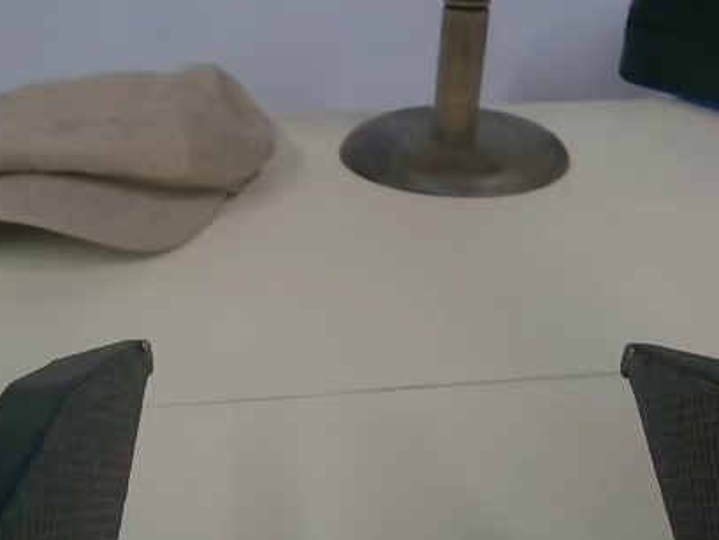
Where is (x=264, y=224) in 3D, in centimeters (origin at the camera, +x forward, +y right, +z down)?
(39.2, -5.3, -2.6)

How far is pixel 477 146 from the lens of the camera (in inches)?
18.28

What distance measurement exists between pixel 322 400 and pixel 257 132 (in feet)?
0.773

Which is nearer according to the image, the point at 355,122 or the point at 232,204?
the point at 232,204

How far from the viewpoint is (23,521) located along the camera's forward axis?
0.196 feet

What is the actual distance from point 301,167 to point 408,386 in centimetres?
24.7

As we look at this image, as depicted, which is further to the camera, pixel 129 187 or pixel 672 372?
pixel 129 187

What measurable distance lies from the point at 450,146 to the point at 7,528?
424mm

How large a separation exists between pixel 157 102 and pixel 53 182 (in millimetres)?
92

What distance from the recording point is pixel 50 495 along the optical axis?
0.065 meters

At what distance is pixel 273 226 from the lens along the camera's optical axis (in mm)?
390

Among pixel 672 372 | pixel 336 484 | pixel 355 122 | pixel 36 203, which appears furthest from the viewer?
pixel 355 122

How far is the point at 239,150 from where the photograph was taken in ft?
1.348

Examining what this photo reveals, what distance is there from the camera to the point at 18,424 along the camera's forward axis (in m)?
0.068

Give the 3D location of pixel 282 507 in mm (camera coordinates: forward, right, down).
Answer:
(202, -23, 71)

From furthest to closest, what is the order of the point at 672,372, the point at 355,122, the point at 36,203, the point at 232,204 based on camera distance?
1. the point at 355,122
2. the point at 232,204
3. the point at 36,203
4. the point at 672,372

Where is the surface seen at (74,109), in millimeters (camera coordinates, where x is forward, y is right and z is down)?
(426, -176, -99)

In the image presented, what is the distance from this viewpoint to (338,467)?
0.709 feet

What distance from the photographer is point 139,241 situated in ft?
1.145

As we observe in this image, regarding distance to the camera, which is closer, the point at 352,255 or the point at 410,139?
the point at 352,255

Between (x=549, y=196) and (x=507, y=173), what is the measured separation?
0.029 metres

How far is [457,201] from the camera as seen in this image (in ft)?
1.396

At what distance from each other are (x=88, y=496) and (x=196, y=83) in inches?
15.14
